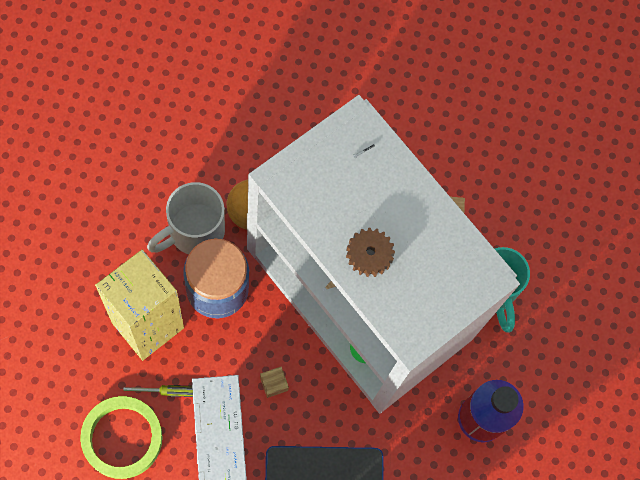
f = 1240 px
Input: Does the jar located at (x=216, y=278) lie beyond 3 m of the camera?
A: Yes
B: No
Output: B
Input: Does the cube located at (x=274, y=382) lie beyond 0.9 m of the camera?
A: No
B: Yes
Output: B
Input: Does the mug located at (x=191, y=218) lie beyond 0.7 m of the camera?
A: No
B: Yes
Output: B
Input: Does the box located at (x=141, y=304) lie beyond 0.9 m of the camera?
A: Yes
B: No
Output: A
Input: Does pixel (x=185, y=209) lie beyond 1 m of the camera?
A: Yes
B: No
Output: A
